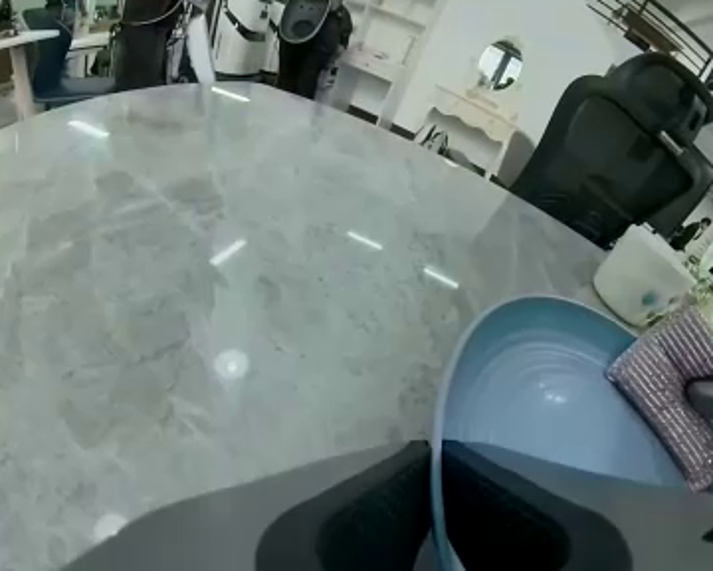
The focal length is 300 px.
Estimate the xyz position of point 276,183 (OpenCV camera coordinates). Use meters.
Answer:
(-0.069, -0.085, 0.251)

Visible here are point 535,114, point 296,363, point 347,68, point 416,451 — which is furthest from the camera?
point 347,68

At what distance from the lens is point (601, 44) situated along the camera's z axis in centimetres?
191.5

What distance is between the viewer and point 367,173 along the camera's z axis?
1.047 feet

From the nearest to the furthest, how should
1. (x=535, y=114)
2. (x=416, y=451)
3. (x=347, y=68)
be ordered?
(x=416, y=451) → (x=535, y=114) → (x=347, y=68)

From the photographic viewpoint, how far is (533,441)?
12.6cm

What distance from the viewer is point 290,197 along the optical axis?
9.44 inches

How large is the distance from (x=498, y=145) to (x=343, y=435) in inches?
131.64

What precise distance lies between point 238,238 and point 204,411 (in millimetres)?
110

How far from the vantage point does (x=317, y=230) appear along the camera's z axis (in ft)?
0.71

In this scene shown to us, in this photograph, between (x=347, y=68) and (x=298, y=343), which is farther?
(x=347, y=68)

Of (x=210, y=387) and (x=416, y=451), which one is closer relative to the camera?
(x=416, y=451)

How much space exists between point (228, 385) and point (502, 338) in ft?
0.44

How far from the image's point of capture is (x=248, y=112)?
1.226 feet

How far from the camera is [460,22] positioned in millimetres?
2378

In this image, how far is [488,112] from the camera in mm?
2580

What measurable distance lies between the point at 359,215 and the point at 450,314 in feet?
0.38

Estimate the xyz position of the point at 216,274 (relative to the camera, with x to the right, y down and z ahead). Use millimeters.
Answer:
(-76, -6, 163)

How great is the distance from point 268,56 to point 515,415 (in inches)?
145.22

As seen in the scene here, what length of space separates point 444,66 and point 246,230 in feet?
11.36

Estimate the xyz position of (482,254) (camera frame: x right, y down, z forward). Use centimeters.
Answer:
(11.5, -3.0, 25.9)

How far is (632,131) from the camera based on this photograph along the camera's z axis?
443mm
